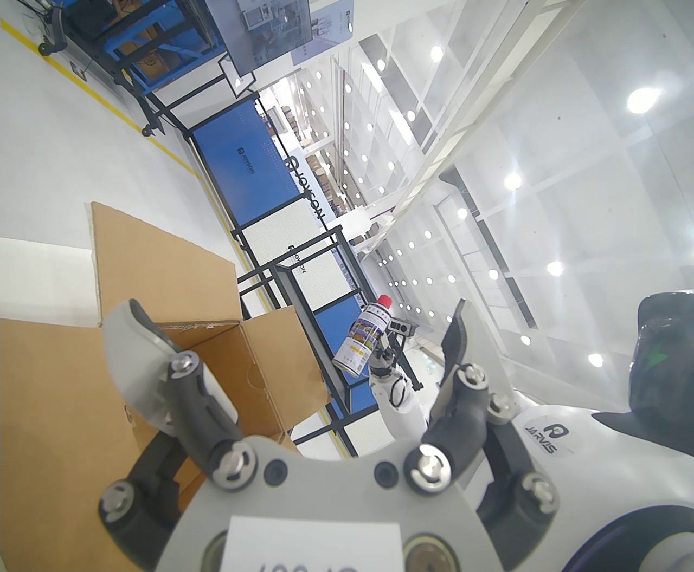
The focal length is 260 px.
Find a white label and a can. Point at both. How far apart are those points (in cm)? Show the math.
White label: at (258, 545), depth ≈ 4.8 cm
Can: at (372, 322), depth ≈ 55.6 cm
Gap in the image plane ≈ 10.2 cm
Depth gap = 55.6 - 4.8 = 50.8 cm
Total distance = √(gap in the image plane² + depth gap²) = √(10.2² + 50.8²) = 51.8 cm
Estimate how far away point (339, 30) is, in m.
2.901
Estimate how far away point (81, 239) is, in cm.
119.3
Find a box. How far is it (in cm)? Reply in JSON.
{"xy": [68, 437], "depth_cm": 14.4}
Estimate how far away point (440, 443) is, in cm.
6.5
